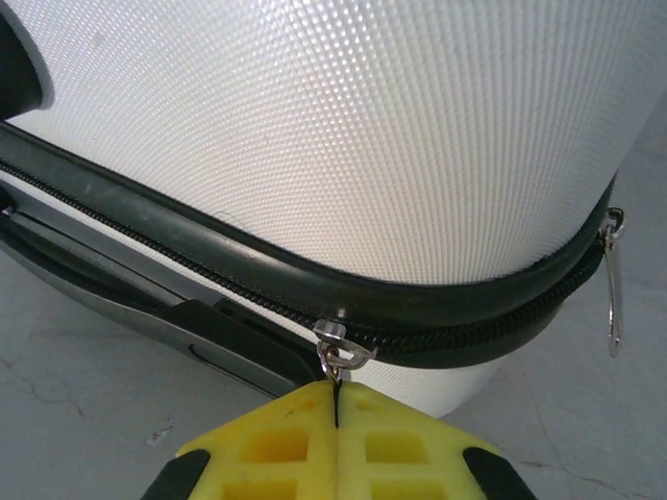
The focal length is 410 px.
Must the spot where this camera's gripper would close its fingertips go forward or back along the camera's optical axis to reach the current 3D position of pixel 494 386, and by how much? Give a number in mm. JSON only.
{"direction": "forward", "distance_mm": 98}

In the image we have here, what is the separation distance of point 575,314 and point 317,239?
0.643 feet

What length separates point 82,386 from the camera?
7.50 inches

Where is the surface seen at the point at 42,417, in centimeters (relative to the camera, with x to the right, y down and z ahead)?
(-12.8, 7.4, 18.1)

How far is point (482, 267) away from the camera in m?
0.083

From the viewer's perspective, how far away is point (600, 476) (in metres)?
0.164

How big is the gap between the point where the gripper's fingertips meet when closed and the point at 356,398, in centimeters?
1.3

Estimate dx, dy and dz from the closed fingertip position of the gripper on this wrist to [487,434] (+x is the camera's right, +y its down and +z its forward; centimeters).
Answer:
(6.7, 4.4, 8.3)

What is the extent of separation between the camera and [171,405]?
7.26 inches

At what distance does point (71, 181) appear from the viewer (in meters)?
0.104

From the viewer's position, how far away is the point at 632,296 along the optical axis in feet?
0.743

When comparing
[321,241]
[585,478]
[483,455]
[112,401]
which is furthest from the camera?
[112,401]

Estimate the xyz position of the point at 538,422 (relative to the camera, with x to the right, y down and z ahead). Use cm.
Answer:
(9.2, 7.5, 17.9)

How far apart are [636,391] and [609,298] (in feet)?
0.181

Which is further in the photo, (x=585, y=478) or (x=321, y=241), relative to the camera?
(x=585, y=478)

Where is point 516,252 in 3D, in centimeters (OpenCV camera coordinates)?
(3.8, 0.0, 8.3)

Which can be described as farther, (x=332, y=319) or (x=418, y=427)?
(x=332, y=319)

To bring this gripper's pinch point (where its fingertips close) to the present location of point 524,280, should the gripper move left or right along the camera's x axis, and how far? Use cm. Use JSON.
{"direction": "right", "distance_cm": 4.0}

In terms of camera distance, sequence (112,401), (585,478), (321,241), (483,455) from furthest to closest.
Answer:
(112,401)
(585,478)
(321,241)
(483,455)

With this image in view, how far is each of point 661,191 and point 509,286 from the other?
0.292 metres

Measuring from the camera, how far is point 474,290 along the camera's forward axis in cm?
8.5

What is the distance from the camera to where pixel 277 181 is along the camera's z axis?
0.076 m

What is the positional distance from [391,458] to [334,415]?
12 millimetres

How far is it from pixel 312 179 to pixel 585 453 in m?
0.177

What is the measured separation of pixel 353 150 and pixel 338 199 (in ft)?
0.033

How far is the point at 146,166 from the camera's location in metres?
0.091
